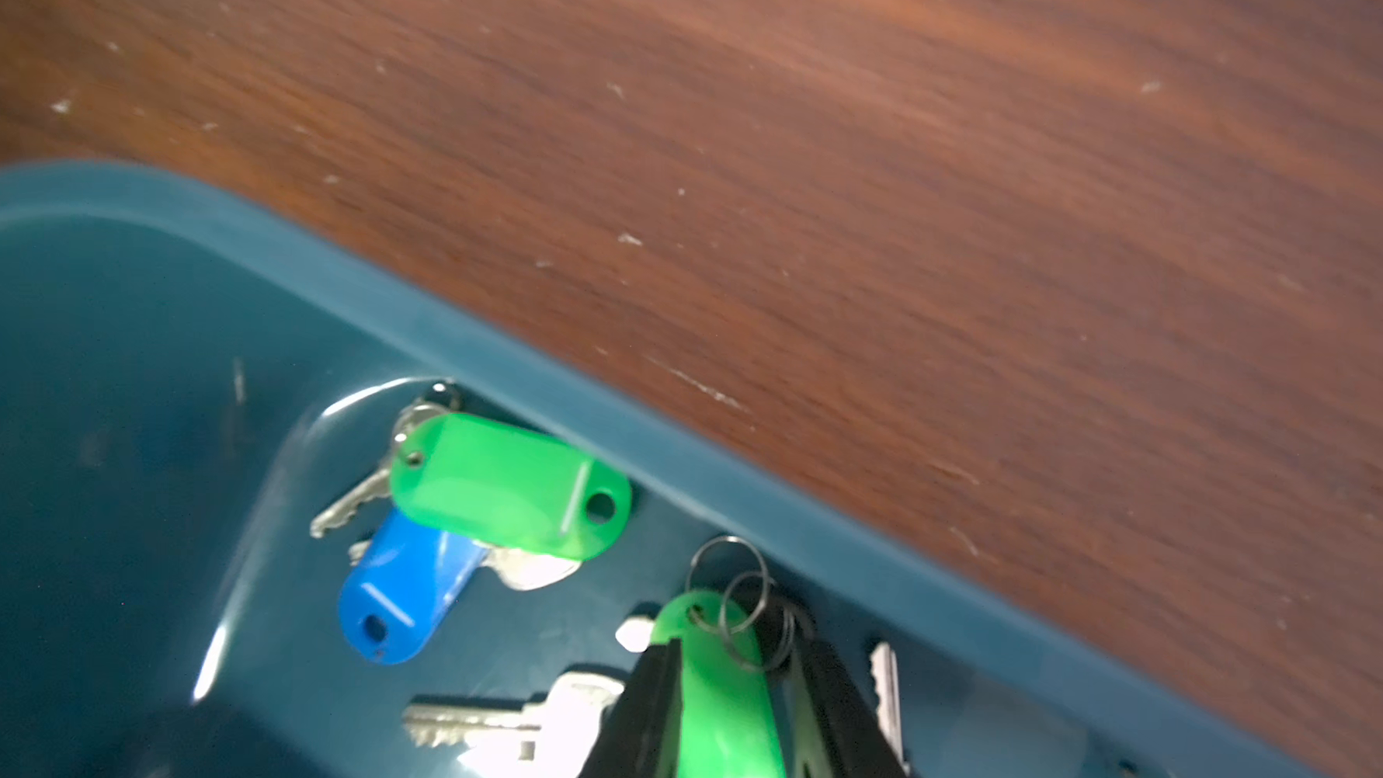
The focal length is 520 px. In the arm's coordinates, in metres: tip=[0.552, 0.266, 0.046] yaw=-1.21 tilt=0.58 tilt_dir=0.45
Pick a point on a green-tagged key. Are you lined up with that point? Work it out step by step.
Green-tagged key: at (485, 480)
Spot straight below the gripper: (715, 648)
Gap right in the picture ≈ -0.048 m
Gap up in the picture ≈ 0.031 m
Picture right, in the arm's axes = (cos(yaw), sin(yaw)) = (cos(-1.21), sin(-1.21)) = (0.353, -0.936)
Picture up, in the arm's axes = (-sin(yaw), cos(yaw)) = (0.936, 0.353)
Move = gap right × picture right + gap up × picture up = -0.048 × (0.353, -0.936) + 0.031 × (0.936, 0.353) = (0.012, 0.056) m
Goal = tip + move = (0.552, 0.266) + (0.012, 0.056) = (0.564, 0.322) m
Distance to move = √(0.012² + 0.056²) = 0.057 m
Lined up (within 0.02 m)? 0.057 ≥ 0.02, so no
